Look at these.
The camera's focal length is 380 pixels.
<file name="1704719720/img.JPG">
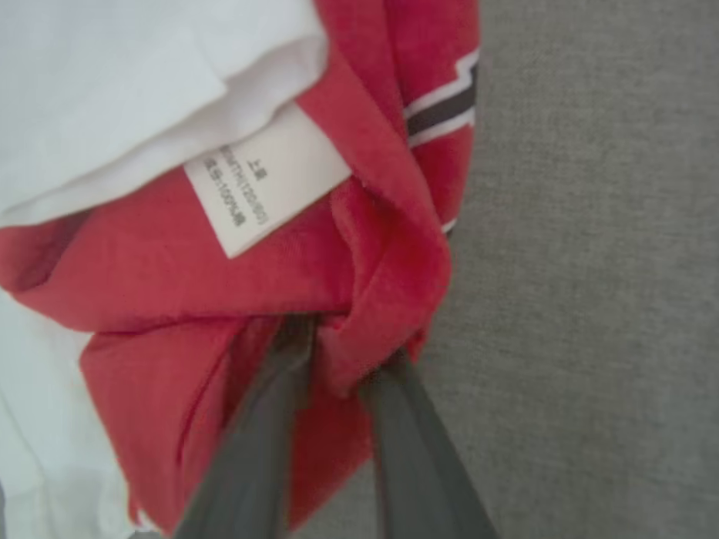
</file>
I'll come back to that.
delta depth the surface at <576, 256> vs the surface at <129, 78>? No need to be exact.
23 mm

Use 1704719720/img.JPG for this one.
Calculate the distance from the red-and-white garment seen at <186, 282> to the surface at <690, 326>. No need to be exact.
110 mm

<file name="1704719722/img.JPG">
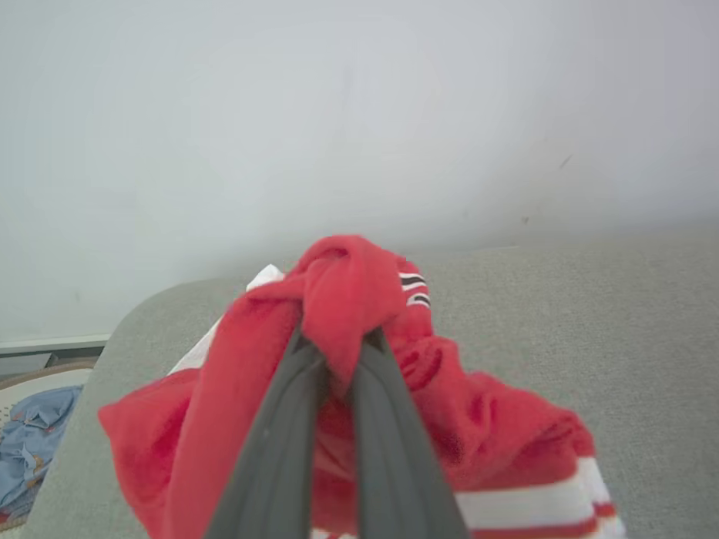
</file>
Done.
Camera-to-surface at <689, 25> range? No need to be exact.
371 mm

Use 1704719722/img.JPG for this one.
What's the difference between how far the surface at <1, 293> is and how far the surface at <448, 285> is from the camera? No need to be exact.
225 mm

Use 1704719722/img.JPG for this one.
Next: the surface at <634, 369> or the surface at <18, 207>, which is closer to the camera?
the surface at <634, 369>

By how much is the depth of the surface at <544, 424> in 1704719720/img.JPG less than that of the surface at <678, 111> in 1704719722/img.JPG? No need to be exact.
351 mm

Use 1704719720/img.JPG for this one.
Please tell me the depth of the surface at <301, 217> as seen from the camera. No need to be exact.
78 mm

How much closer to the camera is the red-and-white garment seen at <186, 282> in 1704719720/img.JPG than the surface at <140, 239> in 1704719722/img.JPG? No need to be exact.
433 mm

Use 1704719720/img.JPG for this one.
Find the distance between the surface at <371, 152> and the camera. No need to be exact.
68 mm

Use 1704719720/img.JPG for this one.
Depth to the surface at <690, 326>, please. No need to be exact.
85 mm

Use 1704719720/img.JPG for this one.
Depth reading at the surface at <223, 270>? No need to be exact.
81 mm

